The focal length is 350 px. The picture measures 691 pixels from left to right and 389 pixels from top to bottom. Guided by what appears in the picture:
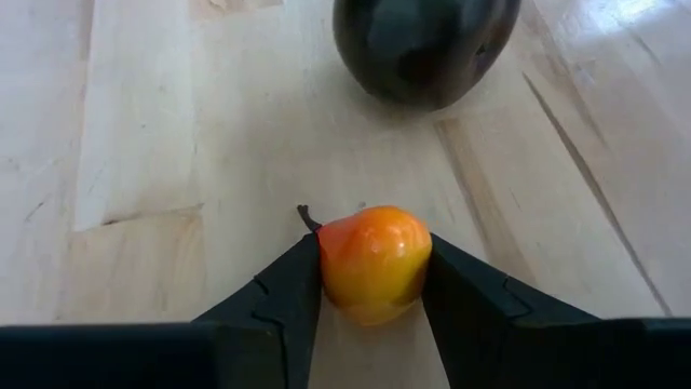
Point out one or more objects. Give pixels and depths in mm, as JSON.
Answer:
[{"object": "dark ball", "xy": [424, 43], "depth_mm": 97}, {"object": "small orange fruit", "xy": [371, 269], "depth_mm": 81}]

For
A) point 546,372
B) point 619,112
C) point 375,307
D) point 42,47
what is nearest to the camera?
point 546,372

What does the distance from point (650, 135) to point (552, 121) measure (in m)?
0.035

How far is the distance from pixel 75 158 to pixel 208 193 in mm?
56

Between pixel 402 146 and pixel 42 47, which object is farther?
pixel 42 47

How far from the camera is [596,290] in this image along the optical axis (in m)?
0.106

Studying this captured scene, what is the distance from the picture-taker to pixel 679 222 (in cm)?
11.5

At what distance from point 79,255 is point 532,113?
17.0cm

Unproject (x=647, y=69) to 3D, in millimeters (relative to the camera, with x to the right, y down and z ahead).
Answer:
(126, -52, 143)

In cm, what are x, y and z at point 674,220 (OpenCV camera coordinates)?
(11.0, 0.9, 11.5)

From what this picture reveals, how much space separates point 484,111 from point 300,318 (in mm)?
107

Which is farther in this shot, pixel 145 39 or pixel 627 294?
pixel 145 39

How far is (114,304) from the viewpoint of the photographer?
0.107m

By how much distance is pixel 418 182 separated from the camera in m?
0.123

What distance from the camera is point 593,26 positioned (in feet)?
0.507

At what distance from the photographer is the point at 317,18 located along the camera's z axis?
0.160 metres

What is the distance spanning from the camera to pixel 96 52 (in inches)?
6.09

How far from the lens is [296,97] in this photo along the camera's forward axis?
141mm
